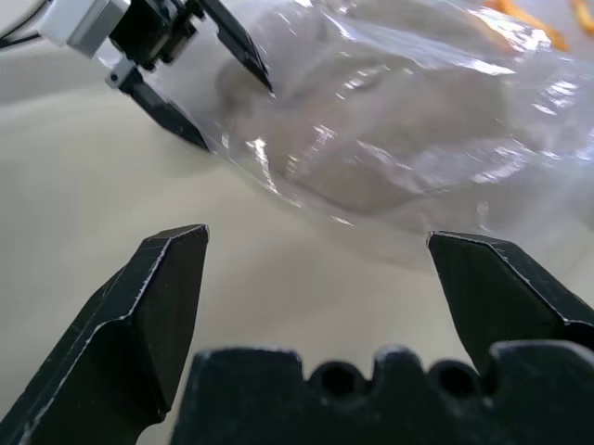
What's farther from the viewpoint: the point at 96,27 or the point at 184,257?
Answer: I'd go with the point at 96,27.
Say the depth of the point at 258,55. In inches, please.
Answer: 10.3 in.
In this picture, how far from the camera is the point at 97,36 in inches?
Answer: 7.6 in or so.
